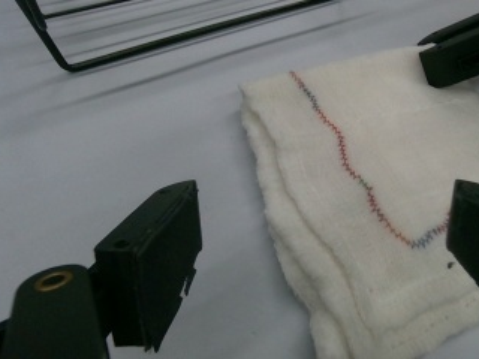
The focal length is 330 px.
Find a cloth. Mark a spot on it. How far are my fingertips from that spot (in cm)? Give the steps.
Where the fingertips would meet: pixel (318, 198), depth ≈ 11.2 cm
Cloth: pixel (367, 138), depth ≈ 15.6 cm
Forward = object depth − fingertip depth = 15.6 − 11.2 = 4.4 cm
Right of the fingertips ≈ 2.8 cm
Down from the fingertips ≈ -2.6 cm
Distance = √(forward² + right² + down²) = √(4.4² + 2.8² + (-2.6)²) = 5.8 cm
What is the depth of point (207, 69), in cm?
19.2
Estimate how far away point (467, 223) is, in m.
0.082
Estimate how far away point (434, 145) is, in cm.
15.9
